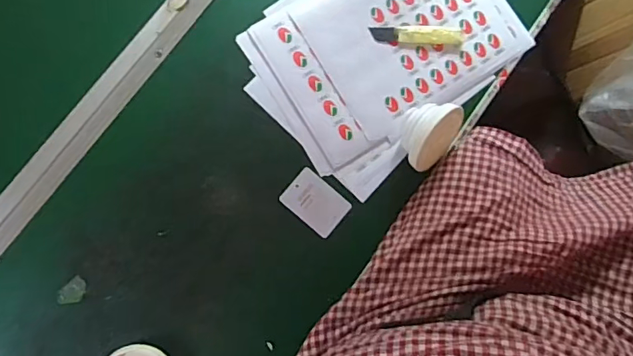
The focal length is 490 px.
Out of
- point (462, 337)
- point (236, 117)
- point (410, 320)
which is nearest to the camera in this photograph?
point (462, 337)

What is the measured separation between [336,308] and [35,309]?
0.31 metres

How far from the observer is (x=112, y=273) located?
0.52m

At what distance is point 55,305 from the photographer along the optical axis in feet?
1.66

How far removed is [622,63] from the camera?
2.107ft

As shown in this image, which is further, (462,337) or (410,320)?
(410,320)

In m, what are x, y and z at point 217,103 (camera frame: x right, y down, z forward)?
(-0.111, -0.084, 0.550)

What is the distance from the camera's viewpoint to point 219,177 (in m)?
0.54

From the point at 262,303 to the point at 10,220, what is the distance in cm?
27.9

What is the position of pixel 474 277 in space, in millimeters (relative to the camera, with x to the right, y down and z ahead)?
(160, 100, 496)

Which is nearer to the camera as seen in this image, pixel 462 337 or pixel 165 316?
pixel 462 337

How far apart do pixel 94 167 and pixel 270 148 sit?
190 mm

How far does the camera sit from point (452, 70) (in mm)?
588

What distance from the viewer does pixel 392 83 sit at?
57.3 centimetres

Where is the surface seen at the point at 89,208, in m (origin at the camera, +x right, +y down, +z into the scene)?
(-0.244, 0.033, 0.527)

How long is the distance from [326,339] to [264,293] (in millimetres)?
84

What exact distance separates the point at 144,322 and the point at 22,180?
0.20 meters

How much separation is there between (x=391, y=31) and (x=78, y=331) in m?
0.47

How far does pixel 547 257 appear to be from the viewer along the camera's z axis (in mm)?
502

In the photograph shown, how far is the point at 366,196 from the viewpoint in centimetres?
56.2

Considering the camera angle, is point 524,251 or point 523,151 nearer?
point 524,251

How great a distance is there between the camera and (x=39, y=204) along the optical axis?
52.0 cm

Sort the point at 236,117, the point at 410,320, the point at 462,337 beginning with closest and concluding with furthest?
the point at 462,337 → the point at 410,320 → the point at 236,117
